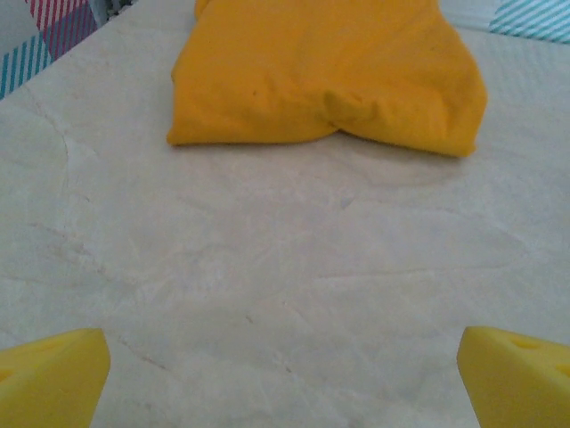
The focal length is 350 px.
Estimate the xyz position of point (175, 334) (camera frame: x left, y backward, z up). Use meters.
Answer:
(0.046, -0.154, -0.053)

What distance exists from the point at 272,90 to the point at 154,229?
109mm

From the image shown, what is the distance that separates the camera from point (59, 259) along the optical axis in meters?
0.174

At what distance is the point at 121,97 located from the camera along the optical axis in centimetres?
26.3

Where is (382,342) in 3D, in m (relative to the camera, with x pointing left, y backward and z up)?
(-0.046, -0.156, -0.057)

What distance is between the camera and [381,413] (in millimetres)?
138

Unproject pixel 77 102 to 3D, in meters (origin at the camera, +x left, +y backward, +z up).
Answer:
(0.150, -0.257, 0.083)

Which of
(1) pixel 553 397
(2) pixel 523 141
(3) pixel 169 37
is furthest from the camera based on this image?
(3) pixel 169 37

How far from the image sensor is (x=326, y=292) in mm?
170

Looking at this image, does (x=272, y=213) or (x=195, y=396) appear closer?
(x=195, y=396)

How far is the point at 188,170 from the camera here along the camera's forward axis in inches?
8.58

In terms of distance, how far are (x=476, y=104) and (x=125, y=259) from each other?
0.228 meters

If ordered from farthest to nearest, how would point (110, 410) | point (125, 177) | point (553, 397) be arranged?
point (125, 177) → point (110, 410) → point (553, 397)

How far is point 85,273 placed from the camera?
17.0 cm

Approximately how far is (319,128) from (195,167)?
0.083 metres

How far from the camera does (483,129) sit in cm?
26.0

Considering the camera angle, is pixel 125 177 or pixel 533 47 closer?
pixel 125 177

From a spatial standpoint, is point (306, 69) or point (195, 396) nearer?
point (195, 396)

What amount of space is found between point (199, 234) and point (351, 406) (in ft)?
0.360

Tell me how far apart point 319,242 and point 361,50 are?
6.24 inches

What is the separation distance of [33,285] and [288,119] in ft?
0.536

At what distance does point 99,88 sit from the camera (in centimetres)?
26.9

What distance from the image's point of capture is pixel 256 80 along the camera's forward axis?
0.723 feet
